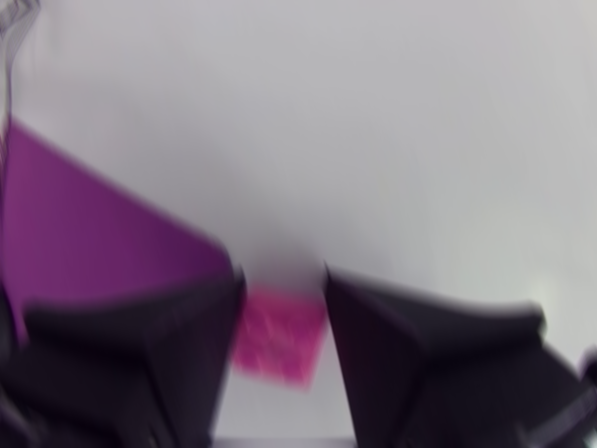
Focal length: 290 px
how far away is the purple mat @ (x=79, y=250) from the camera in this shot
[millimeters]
Approx. 128 millimetres
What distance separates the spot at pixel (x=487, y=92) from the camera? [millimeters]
Approx. 111 millimetres
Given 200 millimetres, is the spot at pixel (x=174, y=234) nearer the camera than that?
Yes
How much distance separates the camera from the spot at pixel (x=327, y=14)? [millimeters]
Approx. 119 millimetres
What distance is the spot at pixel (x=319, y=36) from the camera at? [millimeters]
Approx. 119 millimetres
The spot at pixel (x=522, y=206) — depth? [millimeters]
Approx. 110 millimetres
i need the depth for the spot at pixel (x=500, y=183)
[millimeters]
Approx. 111 millimetres
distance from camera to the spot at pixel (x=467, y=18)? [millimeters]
Approx. 111 millimetres
